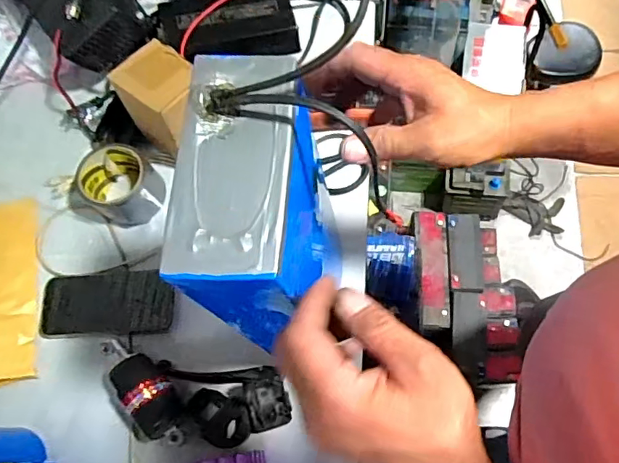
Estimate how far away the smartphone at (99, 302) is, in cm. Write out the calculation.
Edge pixels: (43, 301), (175, 300)
Actual size across the view ≈ 17.0 cm
Size in the image = √((175 − 43)² + (301 − 300)²) = 132 px
Focal length ≈ 500 px
Distance = focal length × actual size ÷ size in the image = 500 × 17.0 ÷ 132 = 64.4 cm
